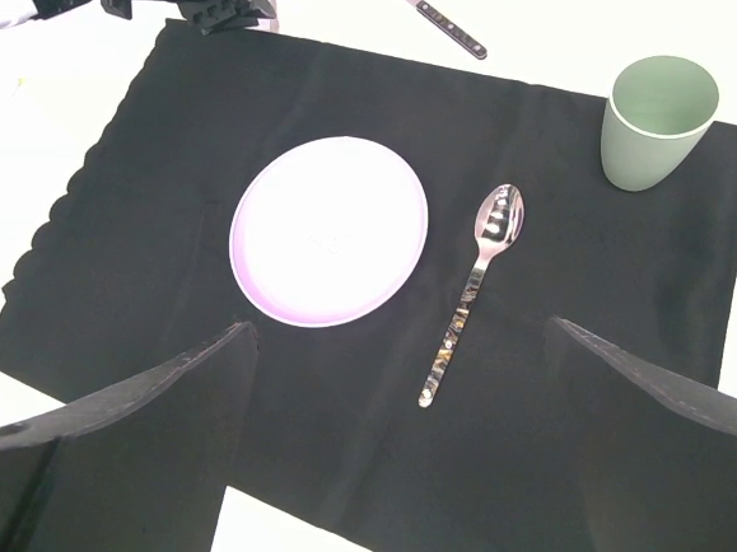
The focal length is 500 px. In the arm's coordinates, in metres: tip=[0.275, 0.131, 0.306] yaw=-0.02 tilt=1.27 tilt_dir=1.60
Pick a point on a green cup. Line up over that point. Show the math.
Green cup: at (663, 102)
Going straight down, the gripper lands at: (467, 422)
Gap right in the picture ≈ 0.179 m
Gap up in the picture ≈ 0.244 m
Picture right, in the arm's axes = (cos(yaw), sin(yaw)) = (cos(-0.02), sin(-0.02)) = (1.000, -0.020)
Picture up, in the arm's axes = (-sin(yaw), cos(yaw)) = (0.020, 1.000)
Move = gap right · picture right + gap up · picture up = 0.179 · (1.000, -0.020) + 0.244 · (0.020, 1.000) = (0.184, 0.240) m
Goal = tip + move = (0.275, 0.131) + (0.184, 0.240) = (0.459, 0.371) m
Distance to move = √(0.184² + 0.240²) = 0.302 m
Lined up before the move (within 0.02 m)? 0.302 ≥ 0.02, so no
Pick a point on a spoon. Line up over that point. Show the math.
Spoon: at (499, 218)
Going straight down, the gripper lands at: (467, 422)
Gap right in the picture ≈ 0.039 m
Gap up in the picture ≈ 0.174 m
Picture right, in the arm's axes = (cos(yaw), sin(yaw)) = (cos(-0.02), sin(-0.02)) = (1.000, -0.020)
Picture up, in the arm's axes = (-sin(yaw), cos(yaw)) = (0.020, 1.000)
Move = gap right · picture right + gap up · picture up = 0.039 · (1.000, -0.020) + 0.174 · (0.020, 1.000) = (0.042, 0.173) m
Goal = tip + move = (0.275, 0.131) + (0.042, 0.173) = (0.317, 0.304) m
Distance to move = √(0.042² + 0.173²) = 0.178 m
Lined up before the move (within 0.02 m)? 0.178 ≥ 0.02, so no
